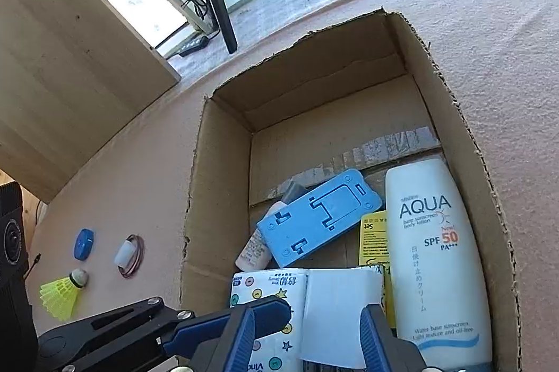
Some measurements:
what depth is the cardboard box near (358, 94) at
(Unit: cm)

24.7 cm

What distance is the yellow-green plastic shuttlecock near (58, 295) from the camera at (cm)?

35.4 cm

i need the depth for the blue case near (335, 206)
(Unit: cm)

20.7 cm

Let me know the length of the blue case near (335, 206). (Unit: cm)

7.4 cm

